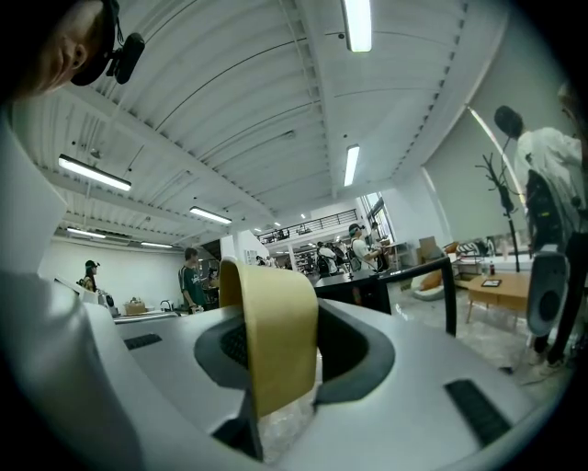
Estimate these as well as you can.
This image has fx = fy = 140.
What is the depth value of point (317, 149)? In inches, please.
Point (317, 149) sits about 81.5 inches away.
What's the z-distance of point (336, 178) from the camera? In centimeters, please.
Close to 296.9 centimeters.
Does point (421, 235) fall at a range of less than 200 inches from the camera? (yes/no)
yes
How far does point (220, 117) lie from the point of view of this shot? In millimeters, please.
Estimated at 1199 millimeters.
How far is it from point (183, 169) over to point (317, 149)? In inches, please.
Estimated: 86.8 inches.
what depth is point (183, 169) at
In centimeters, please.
Around 175.2 centimeters.
